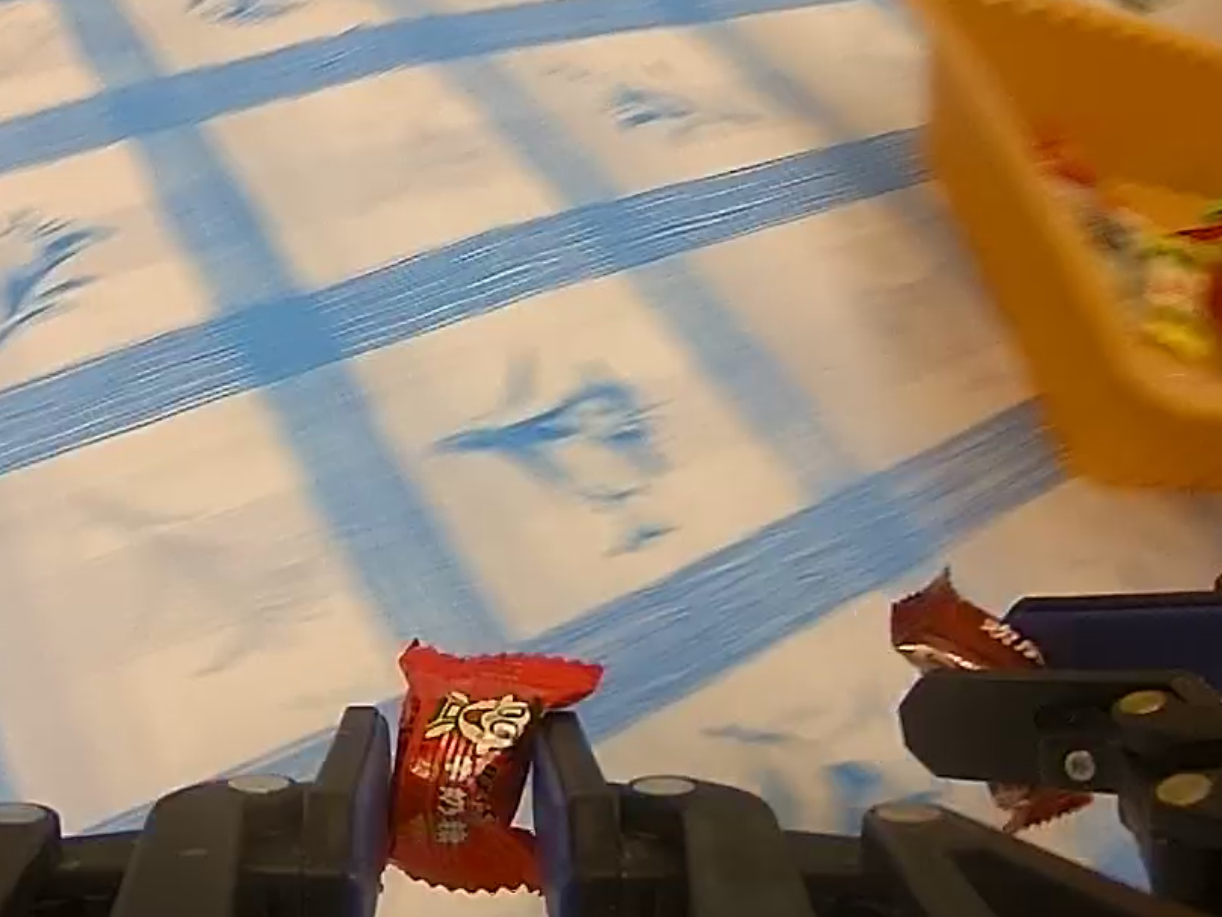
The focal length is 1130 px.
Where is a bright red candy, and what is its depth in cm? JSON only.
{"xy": [469, 787], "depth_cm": 14.8}
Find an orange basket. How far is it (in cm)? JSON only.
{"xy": [1071, 291], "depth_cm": 27.1}
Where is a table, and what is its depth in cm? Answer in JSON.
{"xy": [191, 348], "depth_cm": 29.2}
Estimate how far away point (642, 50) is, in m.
0.412
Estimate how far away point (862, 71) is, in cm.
42.7
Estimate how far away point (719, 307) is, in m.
0.324
